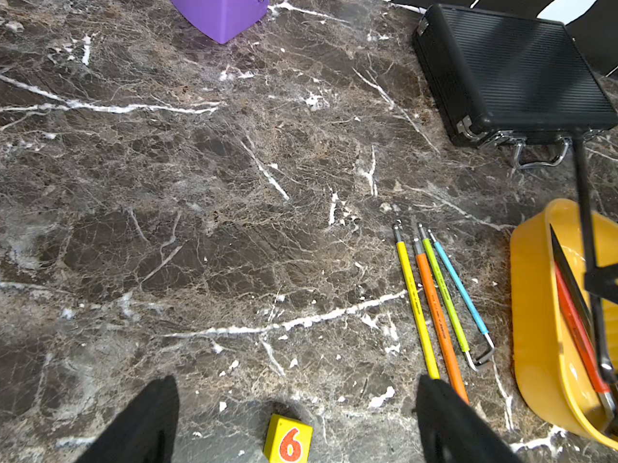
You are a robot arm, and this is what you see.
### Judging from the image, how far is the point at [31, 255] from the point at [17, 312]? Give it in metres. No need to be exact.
Just about 0.04 metres.

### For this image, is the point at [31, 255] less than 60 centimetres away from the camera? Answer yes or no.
yes

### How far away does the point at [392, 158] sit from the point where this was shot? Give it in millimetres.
That's 423 millimetres.

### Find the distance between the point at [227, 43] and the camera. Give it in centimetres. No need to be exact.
About 41 centimetres from the camera.

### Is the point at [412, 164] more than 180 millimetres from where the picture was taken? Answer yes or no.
yes

